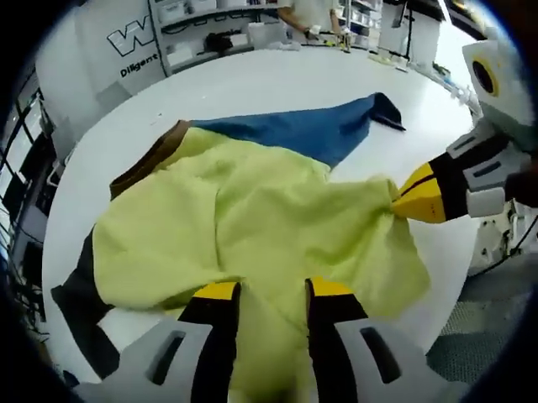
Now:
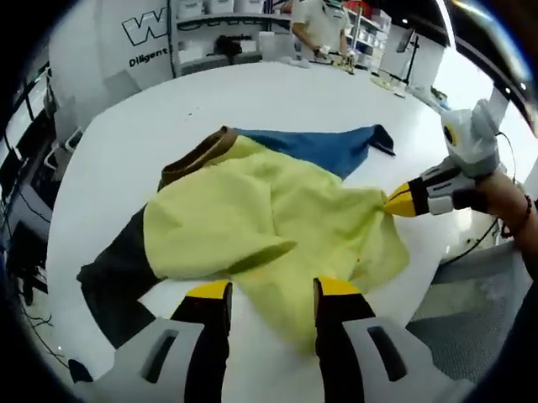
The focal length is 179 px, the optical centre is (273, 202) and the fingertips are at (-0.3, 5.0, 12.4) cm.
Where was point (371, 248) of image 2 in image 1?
[371, 273]
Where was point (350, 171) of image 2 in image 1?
[341, 157]
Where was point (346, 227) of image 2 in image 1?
[329, 246]
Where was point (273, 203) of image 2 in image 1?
[220, 216]
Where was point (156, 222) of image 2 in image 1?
[104, 246]
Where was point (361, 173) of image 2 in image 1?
[358, 157]
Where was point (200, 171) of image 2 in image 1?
[146, 179]
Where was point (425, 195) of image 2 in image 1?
[463, 185]
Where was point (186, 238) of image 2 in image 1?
[129, 266]
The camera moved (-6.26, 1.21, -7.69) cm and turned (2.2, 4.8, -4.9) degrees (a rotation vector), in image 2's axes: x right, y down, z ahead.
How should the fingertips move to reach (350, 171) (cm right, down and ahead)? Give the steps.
Same point in image 1: (341, 157)
Lens distortion: too large to triangulate
Depth by eye ≈ 28.7 cm
Right of the camera ≈ 13.4 cm
Down from the camera ≈ -5.3 cm
From the fingertips = (right, down, depth) - fingertips = (13.4, -5.3, 28.7) - (-0.3, 5.0, 12.4) = (13.7, -10.3, 16.3) cm
Would closing now pinch that exact spot? no
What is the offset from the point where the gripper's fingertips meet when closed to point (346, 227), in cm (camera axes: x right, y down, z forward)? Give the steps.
Same point in image 1: (329, 246)
Lens distortion: too large to triangulate
Depth by eye ≈ 21.0 cm
Right of the camera ≈ 9.3 cm
Down from the camera ≈ 3.2 cm
From the fingertips = (right, down, depth) - fingertips = (9.3, 3.2, 21.0) - (-0.3, 5.0, 12.4) = (9.6, -1.8, 8.6) cm
Would closing now pinch that exact spot? no
